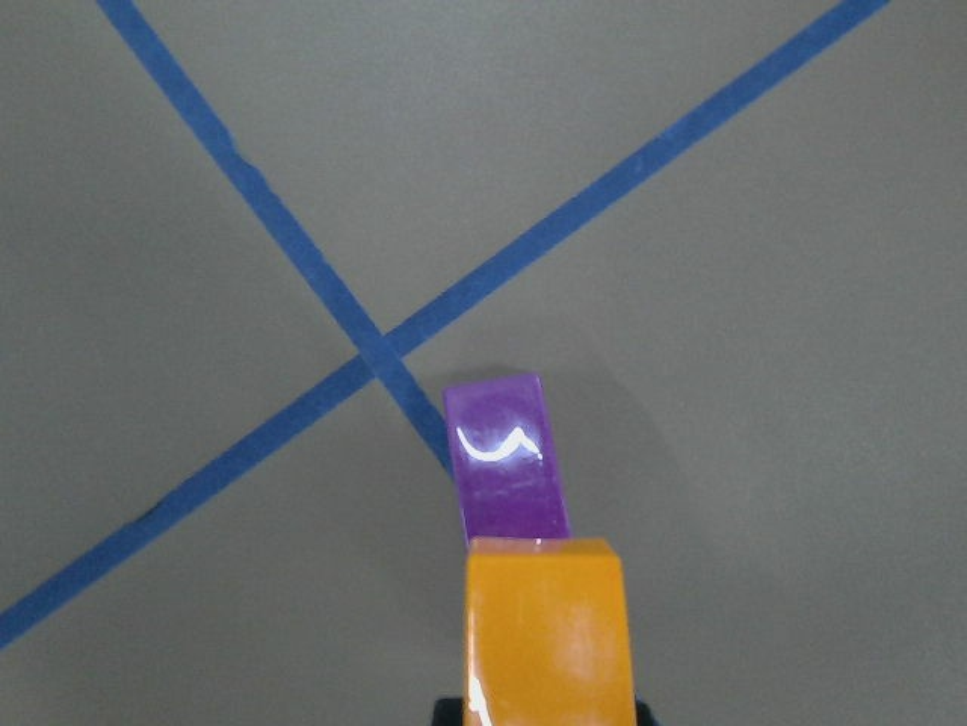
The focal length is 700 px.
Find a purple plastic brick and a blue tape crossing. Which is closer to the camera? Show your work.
Purple plastic brick: at (499, 427), depth: about 21.6 cm
Blue tape crossing: at (821, 34), depth: about 23.9 cm
Compare the depths: 21.6 < 23.9
Answer: purple plastic brick
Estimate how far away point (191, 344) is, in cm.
23.9
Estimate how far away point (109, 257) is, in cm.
24.0
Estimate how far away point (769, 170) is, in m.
0.24
